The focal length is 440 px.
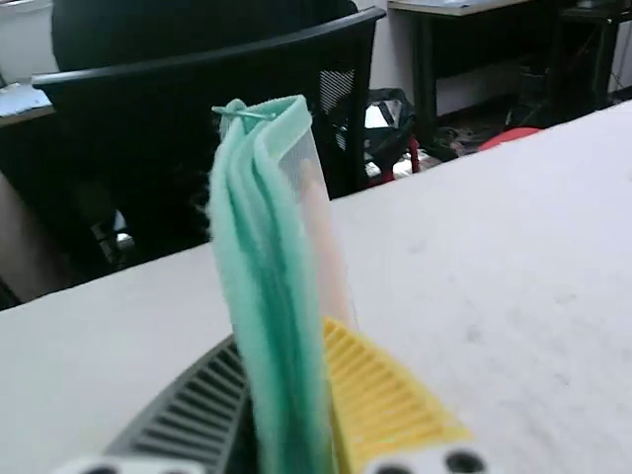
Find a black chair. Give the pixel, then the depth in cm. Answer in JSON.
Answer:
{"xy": [198, 129], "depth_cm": 70.9}

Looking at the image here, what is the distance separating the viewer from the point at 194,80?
0.659m

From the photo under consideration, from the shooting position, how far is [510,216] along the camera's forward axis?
1.614 feet

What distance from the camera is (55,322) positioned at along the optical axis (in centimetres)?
47.5

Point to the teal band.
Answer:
(272, 297)

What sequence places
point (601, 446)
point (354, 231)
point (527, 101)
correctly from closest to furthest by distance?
point (601, 446)
point (354, 231)
point (527, 101)

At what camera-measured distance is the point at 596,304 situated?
14.24 inches

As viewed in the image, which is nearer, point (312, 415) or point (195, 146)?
point (312, 415)

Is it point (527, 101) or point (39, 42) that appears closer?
point (39, 42)

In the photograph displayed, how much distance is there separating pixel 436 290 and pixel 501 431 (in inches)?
5.69

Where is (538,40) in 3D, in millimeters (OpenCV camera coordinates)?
(1202, -1059, 2406)

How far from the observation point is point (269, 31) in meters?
0.738

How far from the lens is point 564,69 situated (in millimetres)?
2031

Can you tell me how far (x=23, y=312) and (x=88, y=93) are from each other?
323mm

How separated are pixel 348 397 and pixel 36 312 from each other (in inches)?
20.19

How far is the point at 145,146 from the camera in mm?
711

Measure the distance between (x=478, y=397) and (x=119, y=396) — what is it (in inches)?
11.07

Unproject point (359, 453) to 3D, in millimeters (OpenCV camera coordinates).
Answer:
(8, 38, 79)

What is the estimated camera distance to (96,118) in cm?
66.1
